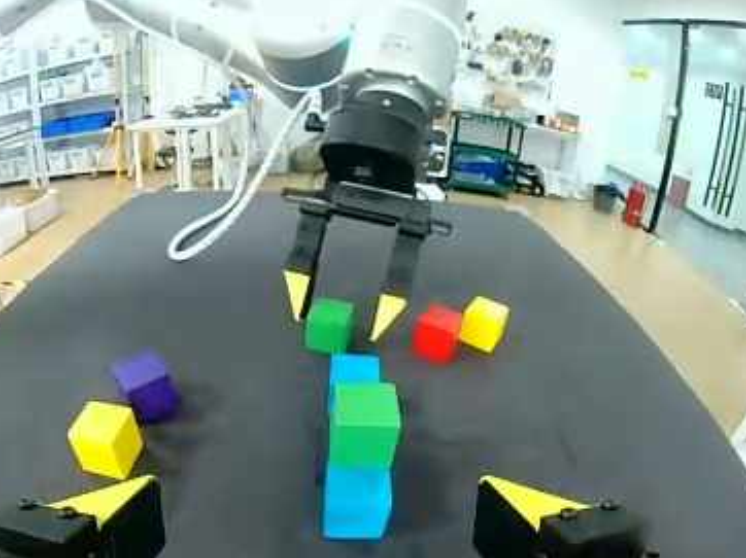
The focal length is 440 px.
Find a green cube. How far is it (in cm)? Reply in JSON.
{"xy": [365, 419], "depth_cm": 19.0}
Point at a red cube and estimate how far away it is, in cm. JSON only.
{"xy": [437, 324], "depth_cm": 32.2}
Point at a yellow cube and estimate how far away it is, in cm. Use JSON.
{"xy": [104, 433], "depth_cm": 20.4}
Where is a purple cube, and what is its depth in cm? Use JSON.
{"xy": [141, 375], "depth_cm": 24.7}
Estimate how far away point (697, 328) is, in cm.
193.4
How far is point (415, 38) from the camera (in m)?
0.28
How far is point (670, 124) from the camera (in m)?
2.91
